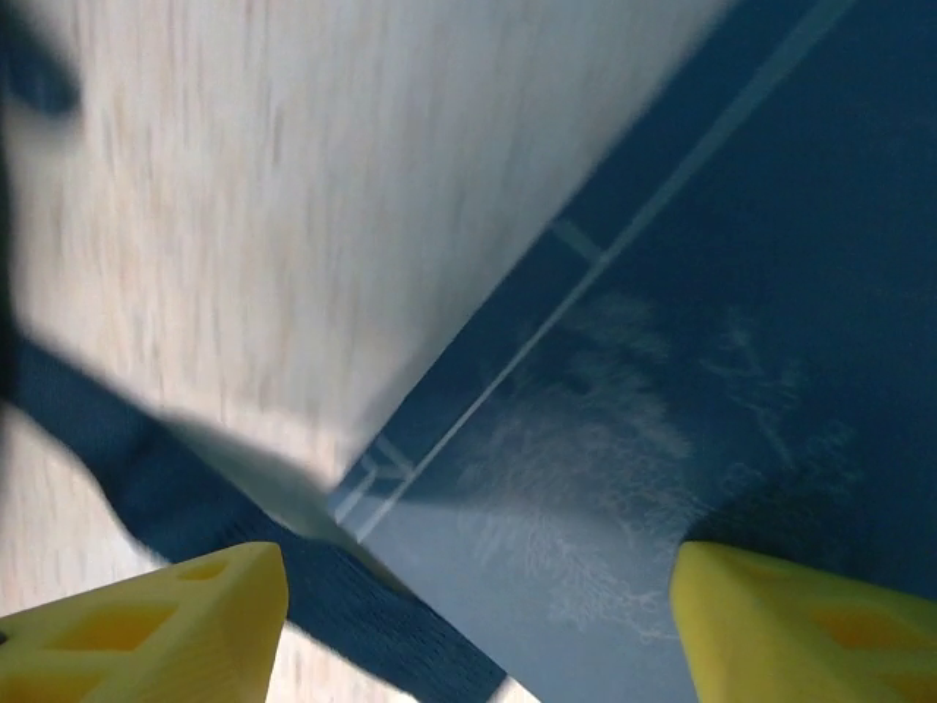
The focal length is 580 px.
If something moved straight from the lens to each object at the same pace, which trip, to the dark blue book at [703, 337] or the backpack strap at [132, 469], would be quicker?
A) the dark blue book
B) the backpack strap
A

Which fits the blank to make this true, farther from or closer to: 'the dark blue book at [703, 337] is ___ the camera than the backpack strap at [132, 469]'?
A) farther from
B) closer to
B

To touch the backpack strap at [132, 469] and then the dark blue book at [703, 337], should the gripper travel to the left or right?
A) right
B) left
A

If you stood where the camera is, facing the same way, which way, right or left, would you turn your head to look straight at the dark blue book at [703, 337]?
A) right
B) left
A

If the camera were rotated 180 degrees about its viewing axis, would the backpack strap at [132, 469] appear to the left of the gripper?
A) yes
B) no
B

